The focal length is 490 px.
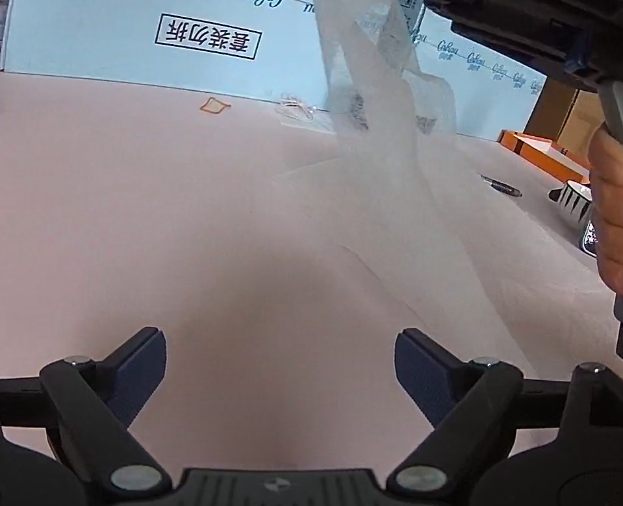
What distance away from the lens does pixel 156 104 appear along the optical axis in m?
0.465

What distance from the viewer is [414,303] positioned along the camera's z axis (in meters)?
0.303

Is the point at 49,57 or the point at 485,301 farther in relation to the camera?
the point at 49,57

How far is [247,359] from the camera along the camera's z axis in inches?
8.39

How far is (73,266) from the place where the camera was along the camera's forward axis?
0.725 feet

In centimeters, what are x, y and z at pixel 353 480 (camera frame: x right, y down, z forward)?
(0.6, 3.1, 6.2)

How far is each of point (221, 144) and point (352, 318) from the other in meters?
0.232

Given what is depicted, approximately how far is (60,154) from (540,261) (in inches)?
17.10

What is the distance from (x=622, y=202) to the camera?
157 millimetres

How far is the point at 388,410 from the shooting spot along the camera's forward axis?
0.214 meters

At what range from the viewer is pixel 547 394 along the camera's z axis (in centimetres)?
8.8

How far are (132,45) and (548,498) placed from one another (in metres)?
0.549

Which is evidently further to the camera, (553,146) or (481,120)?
(553,146)

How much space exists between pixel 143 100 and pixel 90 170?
0.624ft

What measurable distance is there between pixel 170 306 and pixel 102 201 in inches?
4.01

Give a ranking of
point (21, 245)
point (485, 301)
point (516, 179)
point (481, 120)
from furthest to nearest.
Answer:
point (481, 120) > point (516, 179) > point (485, 301) > point (21, 245)

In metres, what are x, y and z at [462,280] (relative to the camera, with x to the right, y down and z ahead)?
(0.112, 0.021, 0.350)

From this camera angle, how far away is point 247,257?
0.931 ft

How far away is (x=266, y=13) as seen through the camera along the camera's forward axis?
1.747 ft

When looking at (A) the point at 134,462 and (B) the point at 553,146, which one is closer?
(A) the point at 134,462

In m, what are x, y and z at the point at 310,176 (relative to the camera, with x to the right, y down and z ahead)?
(-0.001, -0.067, 0.426)

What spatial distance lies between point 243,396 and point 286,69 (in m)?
0.496

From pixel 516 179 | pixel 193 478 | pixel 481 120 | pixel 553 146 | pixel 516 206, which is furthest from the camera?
pixel 553 146
